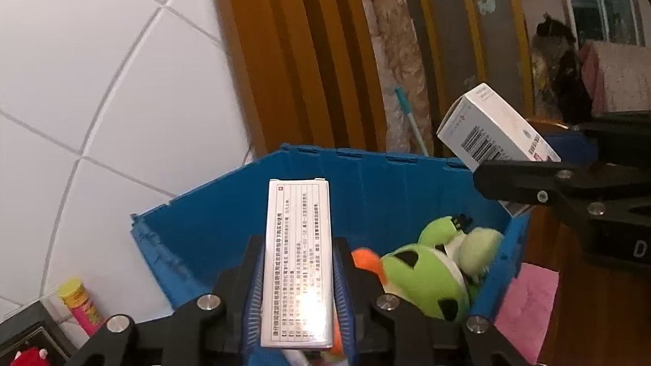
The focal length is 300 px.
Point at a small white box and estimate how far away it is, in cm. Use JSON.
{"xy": [296, 311], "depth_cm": 9.7}
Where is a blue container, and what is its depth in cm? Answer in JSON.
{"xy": [383, 196], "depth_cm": 53.9}
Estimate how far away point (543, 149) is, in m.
0.099
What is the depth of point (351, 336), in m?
0.075
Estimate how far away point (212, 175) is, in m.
0.788
